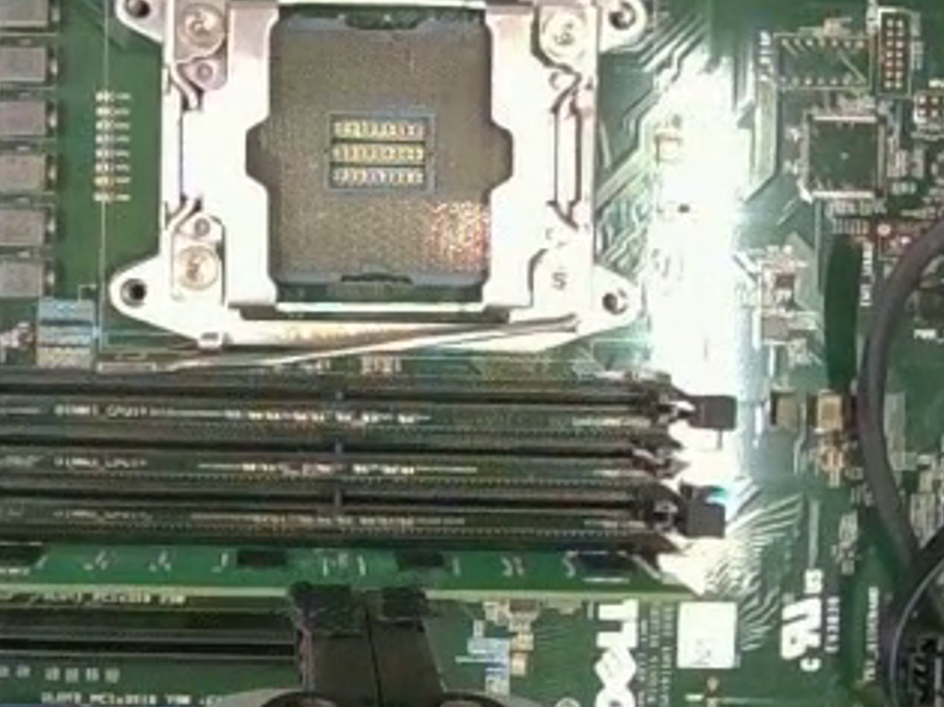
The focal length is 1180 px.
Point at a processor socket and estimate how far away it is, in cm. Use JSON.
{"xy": [382, 115], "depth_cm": 23.0}
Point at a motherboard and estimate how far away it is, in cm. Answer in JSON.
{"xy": [208, 151], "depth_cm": 22.5}
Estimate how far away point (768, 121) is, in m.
0.233
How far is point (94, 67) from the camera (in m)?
0.231
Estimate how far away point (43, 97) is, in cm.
23.1
